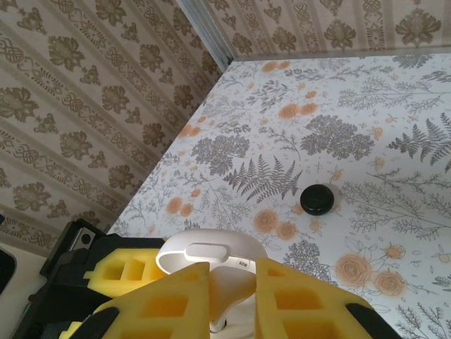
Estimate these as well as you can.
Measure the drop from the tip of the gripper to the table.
30.0 cm.

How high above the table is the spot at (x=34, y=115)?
25.3 cm.

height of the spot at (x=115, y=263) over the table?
29.5 cm.

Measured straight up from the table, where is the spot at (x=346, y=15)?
6.4 cm.

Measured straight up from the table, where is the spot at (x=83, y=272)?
30.2 cm.

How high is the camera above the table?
38.3 cm.

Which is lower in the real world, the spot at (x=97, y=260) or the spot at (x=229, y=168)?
The spot at (x=229, y=168).

